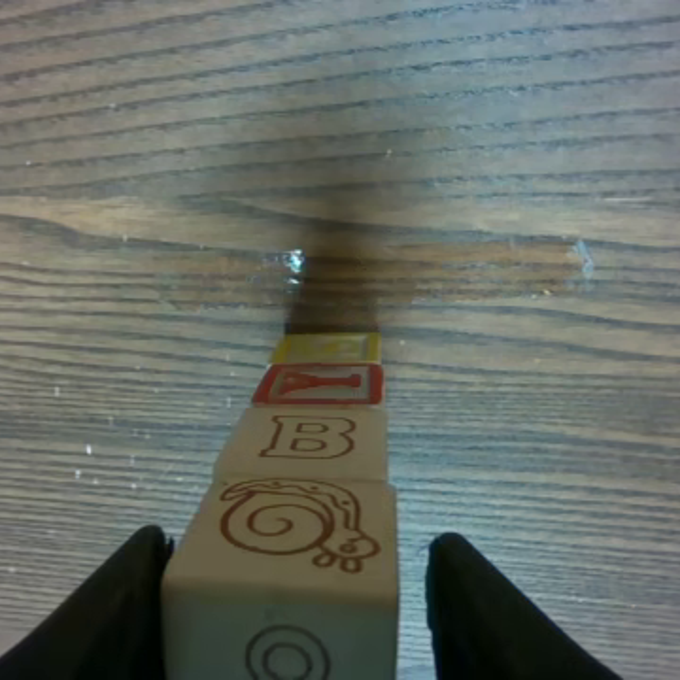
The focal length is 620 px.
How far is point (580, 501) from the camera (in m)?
0.197
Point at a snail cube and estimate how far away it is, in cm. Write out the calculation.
Location: (280, 573)
Edge pixels: (163, 578), (397, 578)
Size in the image = 397 − 163 = 234 px
True size ≈ 2.9 cm
Depth = focal length × true size / size in the image = 620 × 2.9 / 234 = 7.7 cm
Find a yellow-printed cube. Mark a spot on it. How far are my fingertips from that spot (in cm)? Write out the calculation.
Where the fingertips would meet: pixel (314, 562), depth ≈ 9.5 cm
Yellow-printed cube: pixel (318, 348), depth ≈ 17.5 cm
Forward = object depth − fingertip depth = 17.5 − 9.5 = 8.0 cm
Right of the fingertips ≈ 0.1 cm
Down from the fingertips ≈ -3.2 cm
Straight-line distance = √(forward² + right² + down²) = √(8.0² + 0.1² + (-3.2)²) = 8.6 cm
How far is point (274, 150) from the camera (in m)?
0.179
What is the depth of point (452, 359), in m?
0.190
